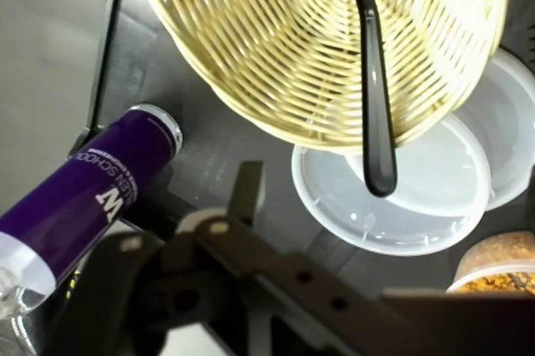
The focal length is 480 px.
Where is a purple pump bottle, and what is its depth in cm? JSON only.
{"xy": [93, 187], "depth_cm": 28.0}
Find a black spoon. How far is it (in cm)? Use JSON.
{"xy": [371, 44], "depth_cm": 21.7}
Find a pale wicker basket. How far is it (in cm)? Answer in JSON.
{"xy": [282, 24], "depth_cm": 26.5}
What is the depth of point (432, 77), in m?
0.223
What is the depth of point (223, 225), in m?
0.114
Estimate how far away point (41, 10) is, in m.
1.427
